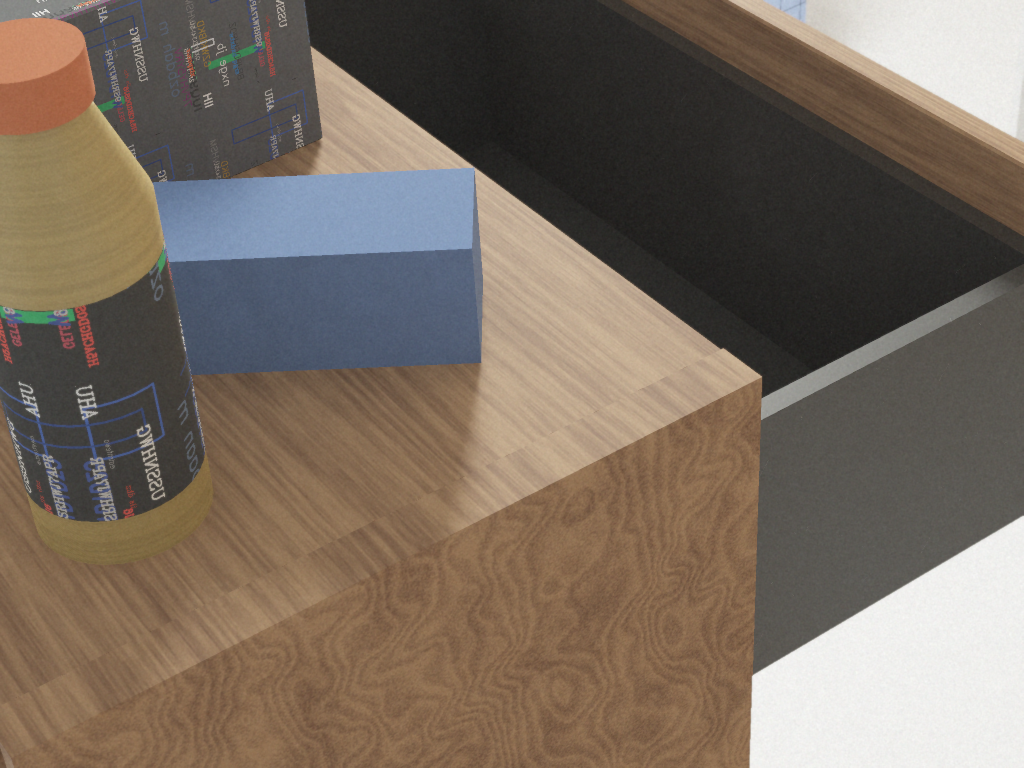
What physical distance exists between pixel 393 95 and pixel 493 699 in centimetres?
42.1

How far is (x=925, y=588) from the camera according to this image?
2.486m

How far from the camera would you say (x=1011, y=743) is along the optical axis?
89.84 inches

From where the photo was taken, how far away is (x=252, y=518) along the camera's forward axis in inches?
20.36

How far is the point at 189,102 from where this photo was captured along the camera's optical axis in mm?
624

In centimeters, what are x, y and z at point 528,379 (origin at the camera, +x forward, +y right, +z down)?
(55.7, 0.5, -0.1)

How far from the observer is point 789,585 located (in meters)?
0.664

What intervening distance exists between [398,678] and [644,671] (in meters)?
0.096

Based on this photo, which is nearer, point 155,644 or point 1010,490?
point 155,644

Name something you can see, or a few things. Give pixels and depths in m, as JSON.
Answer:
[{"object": "bottle", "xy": [89, 318], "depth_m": 0.459}]

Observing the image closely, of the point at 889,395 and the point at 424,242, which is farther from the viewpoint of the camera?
the point at 889,395

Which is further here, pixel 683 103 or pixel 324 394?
pixel 683 103

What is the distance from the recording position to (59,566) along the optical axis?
50.7 cm

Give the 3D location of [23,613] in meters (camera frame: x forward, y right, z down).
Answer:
(0.494, -0.122, 0.058)

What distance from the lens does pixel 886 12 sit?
12.036ft

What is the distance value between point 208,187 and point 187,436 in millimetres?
100

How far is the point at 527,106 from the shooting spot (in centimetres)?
91.5

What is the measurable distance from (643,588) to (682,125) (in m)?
0.297
